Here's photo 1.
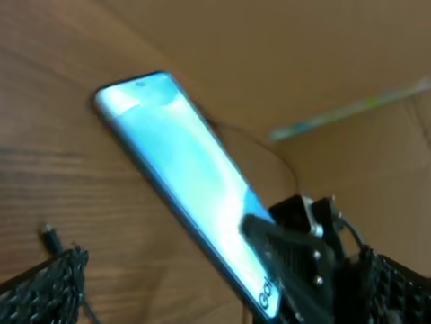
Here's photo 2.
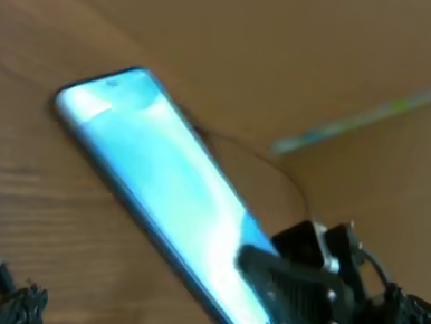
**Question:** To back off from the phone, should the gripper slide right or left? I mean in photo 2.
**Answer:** right

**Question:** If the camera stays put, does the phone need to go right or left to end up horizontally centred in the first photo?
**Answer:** right

